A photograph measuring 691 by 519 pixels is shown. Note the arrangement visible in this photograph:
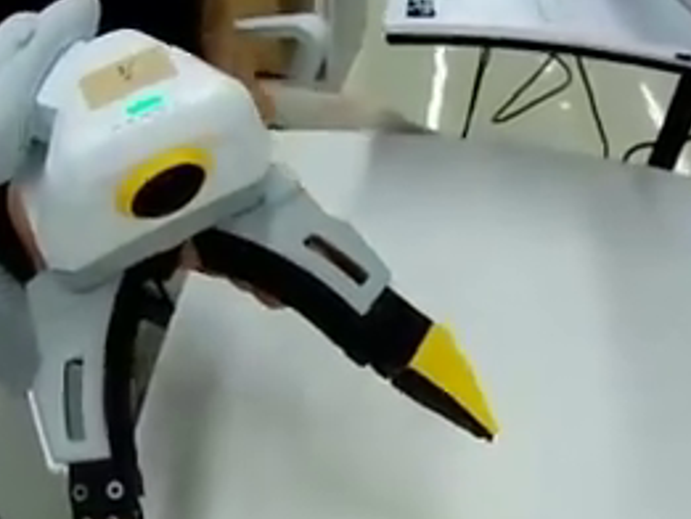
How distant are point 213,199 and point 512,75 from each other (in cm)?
233.6

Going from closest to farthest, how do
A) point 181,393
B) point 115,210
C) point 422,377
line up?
point 115,210 → point 422,377 → point 181,393

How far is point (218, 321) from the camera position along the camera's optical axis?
1.124 feet

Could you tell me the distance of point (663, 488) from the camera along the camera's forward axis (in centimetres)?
25.2

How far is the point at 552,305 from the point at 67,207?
11.63 inches

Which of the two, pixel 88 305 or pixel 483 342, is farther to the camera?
pixel 483 342

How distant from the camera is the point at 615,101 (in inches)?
85.86

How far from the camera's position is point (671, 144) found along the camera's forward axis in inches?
22.55

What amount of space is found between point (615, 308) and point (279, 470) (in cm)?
23.9

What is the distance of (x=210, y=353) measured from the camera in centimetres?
32.6

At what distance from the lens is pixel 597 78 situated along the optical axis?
2332mm

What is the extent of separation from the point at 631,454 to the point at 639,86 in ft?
8.427

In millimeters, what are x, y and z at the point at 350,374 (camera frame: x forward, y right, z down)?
(311, 3, 65)

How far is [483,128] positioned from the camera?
1932 millimetres

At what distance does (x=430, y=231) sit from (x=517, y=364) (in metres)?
0.120

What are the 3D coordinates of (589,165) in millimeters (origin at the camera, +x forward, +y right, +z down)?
(456, 208, -91)

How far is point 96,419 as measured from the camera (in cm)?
16.7

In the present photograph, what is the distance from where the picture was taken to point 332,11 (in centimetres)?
206.7

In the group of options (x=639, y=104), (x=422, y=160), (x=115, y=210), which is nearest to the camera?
(x=115, y=210)

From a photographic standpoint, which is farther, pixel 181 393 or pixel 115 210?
pixel 181 393

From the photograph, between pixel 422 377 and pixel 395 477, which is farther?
pixel 395 477

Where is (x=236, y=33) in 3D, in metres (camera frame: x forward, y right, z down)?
(0.911, -0.187, -0.402)

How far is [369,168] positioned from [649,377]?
0.860 ft
